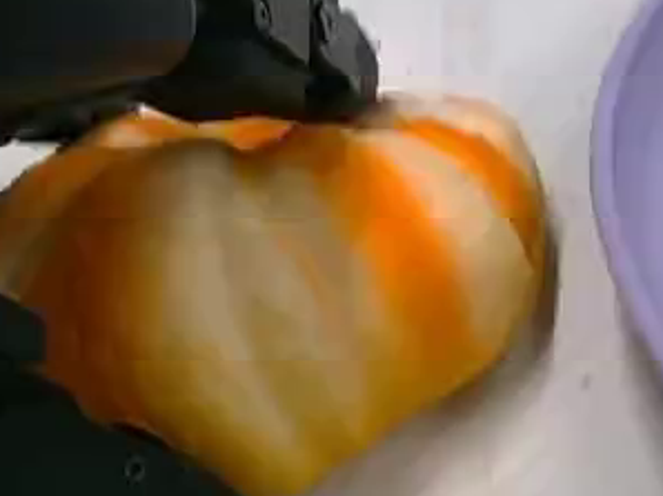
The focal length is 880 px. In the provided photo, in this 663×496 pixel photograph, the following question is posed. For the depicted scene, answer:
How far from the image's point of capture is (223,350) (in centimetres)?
12.4

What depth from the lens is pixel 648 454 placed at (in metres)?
0.144

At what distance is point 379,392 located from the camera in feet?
0.449

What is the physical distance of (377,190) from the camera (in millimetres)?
139

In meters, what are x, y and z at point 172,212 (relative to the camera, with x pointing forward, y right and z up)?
(0.127, -0.023, 0.005)

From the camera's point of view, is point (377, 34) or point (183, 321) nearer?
point (183, 321)

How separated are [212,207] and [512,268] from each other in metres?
0.050

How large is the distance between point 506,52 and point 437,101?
0.065 meters

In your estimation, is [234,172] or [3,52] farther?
[234,172]

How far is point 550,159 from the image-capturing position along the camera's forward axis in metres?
0.194

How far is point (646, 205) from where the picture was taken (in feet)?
0.530

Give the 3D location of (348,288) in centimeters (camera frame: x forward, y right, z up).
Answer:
(13.2, 0.2, -0.6)

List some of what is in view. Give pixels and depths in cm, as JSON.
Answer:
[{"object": "bread", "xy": [265, 279], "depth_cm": 12.8}]

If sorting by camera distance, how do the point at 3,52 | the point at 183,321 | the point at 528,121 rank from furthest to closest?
1. the point at 528,121
2. the point at 183,321
3. the point at 3,52

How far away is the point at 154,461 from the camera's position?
0.104 m

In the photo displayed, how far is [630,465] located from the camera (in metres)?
0.143

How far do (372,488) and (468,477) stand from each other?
1.6 centimetres
